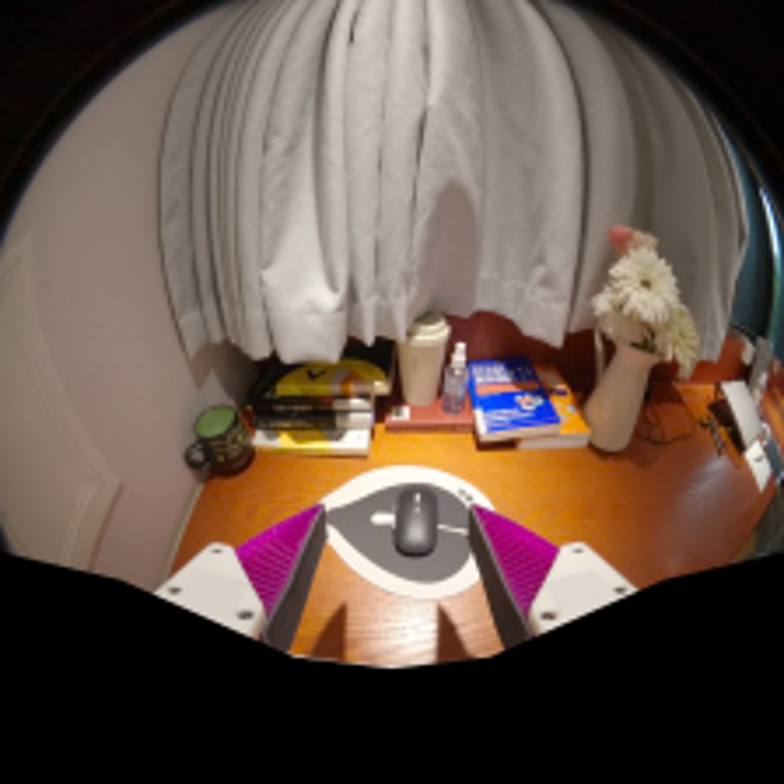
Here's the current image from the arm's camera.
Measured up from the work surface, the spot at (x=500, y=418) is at 49 millimeters.
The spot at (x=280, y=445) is 20 millimeters above the work surface.
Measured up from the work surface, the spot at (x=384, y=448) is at 0 millimeters.
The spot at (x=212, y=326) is 225 millimeters above the work surface.
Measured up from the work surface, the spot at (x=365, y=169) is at 429 millimeters.
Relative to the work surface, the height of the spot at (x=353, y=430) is 29 millimeters.
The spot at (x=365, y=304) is 252 millimeters above the work surface.
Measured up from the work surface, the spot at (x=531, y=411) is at 57 millimeters.
